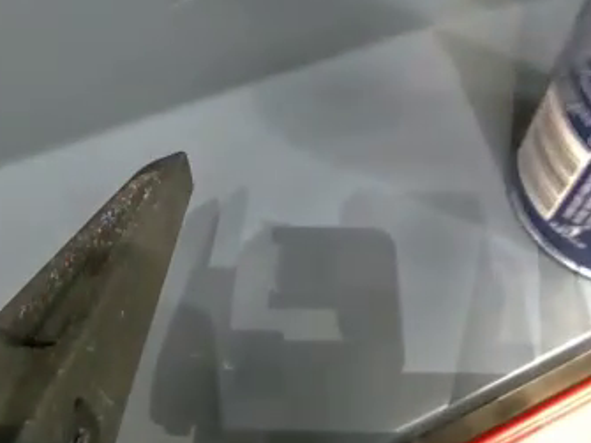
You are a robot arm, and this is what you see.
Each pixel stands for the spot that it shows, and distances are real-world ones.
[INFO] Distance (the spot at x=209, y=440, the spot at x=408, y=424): 5 centimetres.
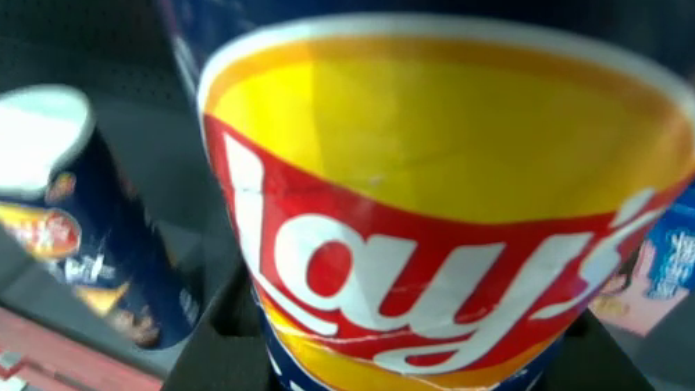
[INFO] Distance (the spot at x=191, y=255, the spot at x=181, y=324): 9 centimetres.
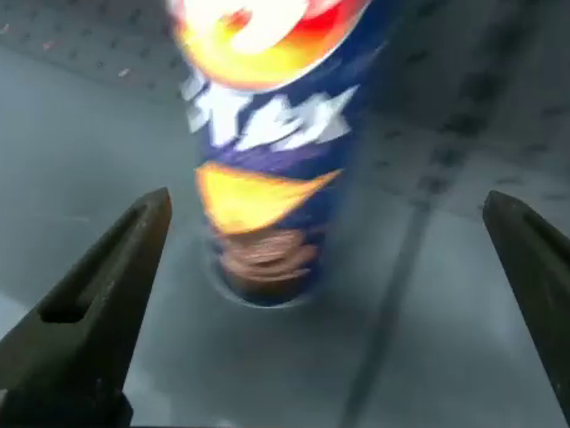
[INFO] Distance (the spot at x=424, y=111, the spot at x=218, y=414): 17 centimetres.
